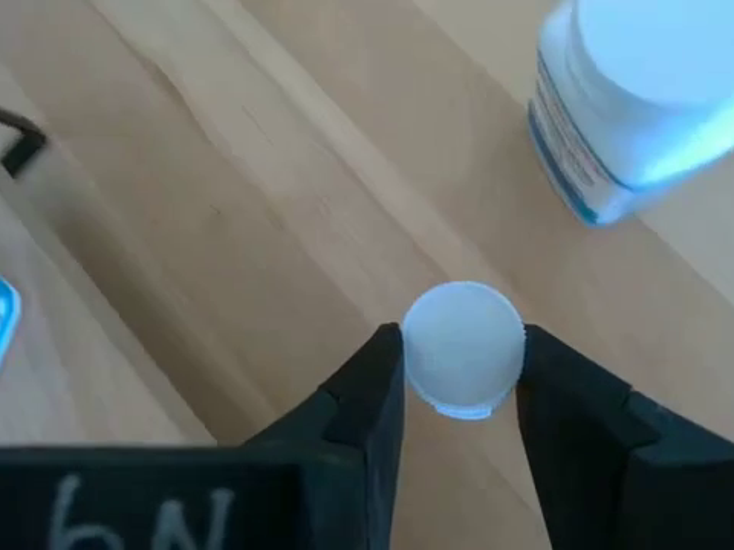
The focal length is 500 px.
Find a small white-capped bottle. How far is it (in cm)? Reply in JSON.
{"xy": [659, 69], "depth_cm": 9.0}
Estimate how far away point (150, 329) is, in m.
0.20
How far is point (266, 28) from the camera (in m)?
0.20
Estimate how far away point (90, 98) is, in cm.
21.3
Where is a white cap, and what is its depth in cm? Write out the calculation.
Location: (462, 321)
Endpoints: (464, 281), (464, 419)
Size in pixels = 419 - 281 = 138 px
Physical size ~ 2.8 cm
Depth = focal length * physical size / size in pixels = 500 * 2.8 / 138 = 10.1 cm
